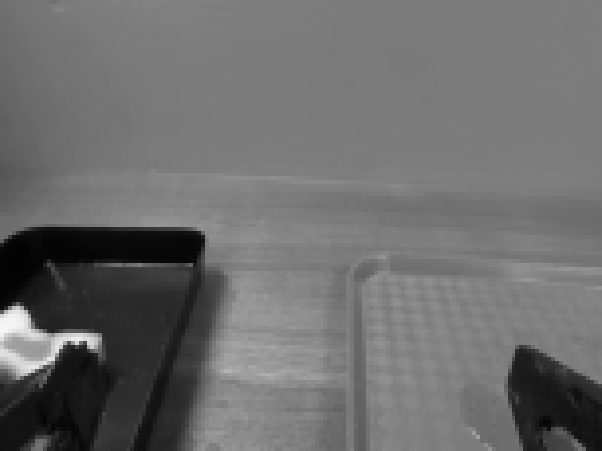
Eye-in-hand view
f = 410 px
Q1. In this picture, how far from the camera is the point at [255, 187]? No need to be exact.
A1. The depth is 23 inches.

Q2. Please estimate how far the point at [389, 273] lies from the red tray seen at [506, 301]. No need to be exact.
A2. Just about 4 inches.

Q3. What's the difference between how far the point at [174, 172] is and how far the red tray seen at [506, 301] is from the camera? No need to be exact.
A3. by 10 inches

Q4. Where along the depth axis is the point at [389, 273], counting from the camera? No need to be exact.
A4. It's 16 inches away.

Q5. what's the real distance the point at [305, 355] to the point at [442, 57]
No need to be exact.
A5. Just about 17 inches.

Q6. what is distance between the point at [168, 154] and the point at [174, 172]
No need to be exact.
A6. I get 1 inch.

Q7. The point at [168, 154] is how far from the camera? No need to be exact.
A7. 24 inches, roughly.

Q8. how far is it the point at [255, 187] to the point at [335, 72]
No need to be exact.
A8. approx 8 inches

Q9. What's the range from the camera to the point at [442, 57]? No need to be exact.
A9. 21 inches.

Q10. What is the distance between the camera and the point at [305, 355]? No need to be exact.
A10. Somewhere near 13 inches.

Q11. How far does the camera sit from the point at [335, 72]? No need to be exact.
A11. Close to 21 inches.

